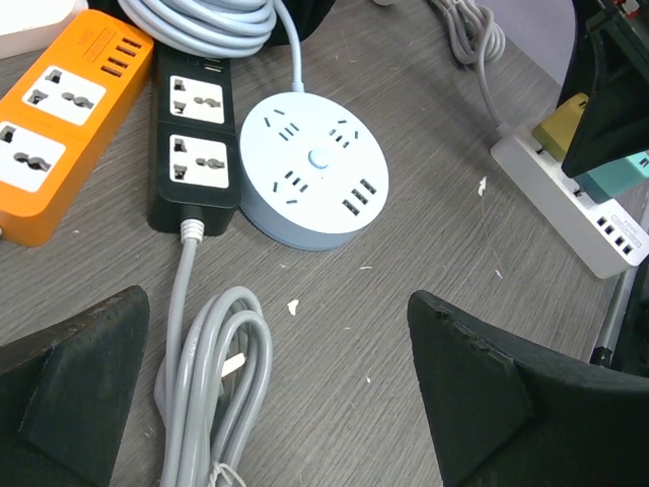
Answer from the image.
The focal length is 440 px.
- pixel x=294, y=209 depth: 26.5 centimeters
- d(pixel x=49, y=314, pixel x=294, y=209): 14.4 centimeters
- pixel x=215, y=288 distance to camera: 25.0 centimeters
- depth to pixel x=481, y=175: 41.8 centimeters
- pixel x=49, y=314 depth estimate: 20.5 centimeters
